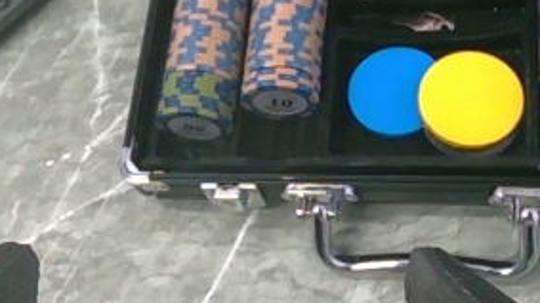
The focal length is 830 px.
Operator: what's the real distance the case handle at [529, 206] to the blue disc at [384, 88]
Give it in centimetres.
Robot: around 10.0 centimetres
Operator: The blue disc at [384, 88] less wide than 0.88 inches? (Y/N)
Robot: N
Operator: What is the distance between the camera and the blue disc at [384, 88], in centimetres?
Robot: around 42.6 centimetres
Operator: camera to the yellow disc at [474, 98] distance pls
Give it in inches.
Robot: around 15.8 inches
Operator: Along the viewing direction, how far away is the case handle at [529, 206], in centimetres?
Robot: around 36.3 centimetres
